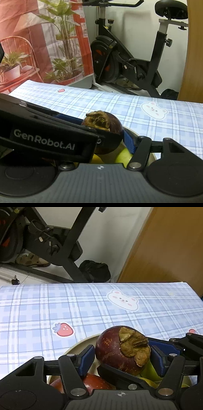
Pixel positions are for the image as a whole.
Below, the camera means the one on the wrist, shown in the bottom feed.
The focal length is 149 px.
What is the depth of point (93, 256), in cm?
106.5
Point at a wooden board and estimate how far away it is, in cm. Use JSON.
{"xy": [194, 234], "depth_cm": 35.5}
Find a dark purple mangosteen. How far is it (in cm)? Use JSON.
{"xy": [118, 348], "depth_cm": 13.2}
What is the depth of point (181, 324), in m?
0.308
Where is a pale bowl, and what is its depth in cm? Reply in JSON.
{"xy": [83, 341], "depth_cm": 17.2}
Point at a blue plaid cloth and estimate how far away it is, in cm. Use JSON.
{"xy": [25, 318], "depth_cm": 19.0}
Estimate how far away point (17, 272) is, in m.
0.865
